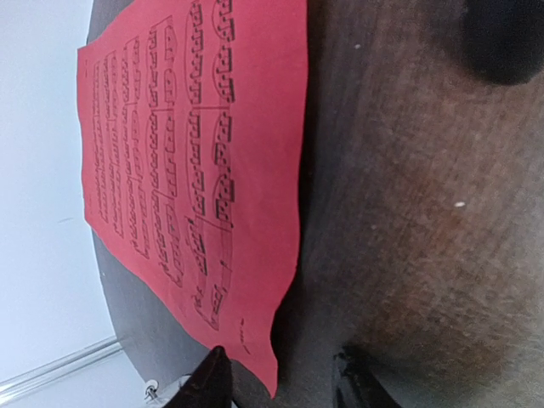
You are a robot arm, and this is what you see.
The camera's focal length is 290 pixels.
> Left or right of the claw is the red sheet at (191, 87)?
left
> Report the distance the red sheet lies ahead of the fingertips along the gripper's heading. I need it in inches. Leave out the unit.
2.5
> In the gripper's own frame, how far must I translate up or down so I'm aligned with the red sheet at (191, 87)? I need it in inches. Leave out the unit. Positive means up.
3.5
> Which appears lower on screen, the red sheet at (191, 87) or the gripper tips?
the gripper tips
